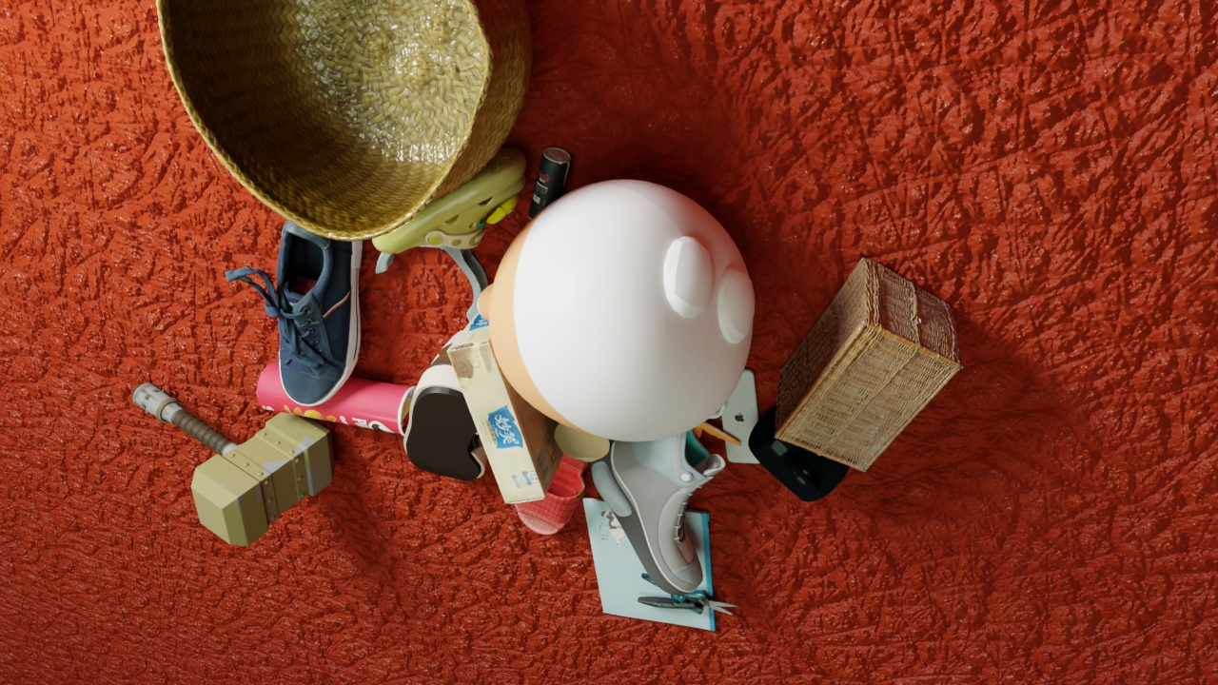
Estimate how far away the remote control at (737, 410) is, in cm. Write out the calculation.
Opposite edges: (744, 370), (744, 463)
Physical size parallel to the image plane: about 11.6 cm
Size in pixels = 463 - 370 = 93 px
Focal length: about 870 px
Distance from the camera = focal length * physical size / size in pixels = 870 * 11.6 / 93 = 108.5 cm
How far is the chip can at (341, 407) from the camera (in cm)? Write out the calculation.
Opposite edges: (256, 384), (407, 411)
Physical size parallel to the image plane: about 21.3 cm
Size in pixels = sqrt((407 - 256)^2 + (411 - 384)^2) = 153 px
Distance from the camera = focal length * physical size / size in pixels = 870 * 21.3 / 153 = 121.1 cm
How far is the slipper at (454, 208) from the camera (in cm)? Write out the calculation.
Opposite edges: (382, 253), (524, 155)
Physical size parallel to the image plane: about 18.6 cm
Size in pixels = sqrt((524 - 382)^2 + (253 - 155)^2) = 173 px
Distance from the camera = focal length * physical size / size in pixels = 870 * 18.6 / 173 = 93.5 cm
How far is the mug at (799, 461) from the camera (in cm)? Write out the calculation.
Opposite edges: (754, 425), (833, 489)
Physical size parallel to the image plane: about 11.8 cm
Size in pixels = sqrt((833 - 754)^2 + (489 - 425)^2) = 102 px
Distance from the camera = focal length * physical size / size in pixels = 870 * 11.8 / 102 = 100.6 cm
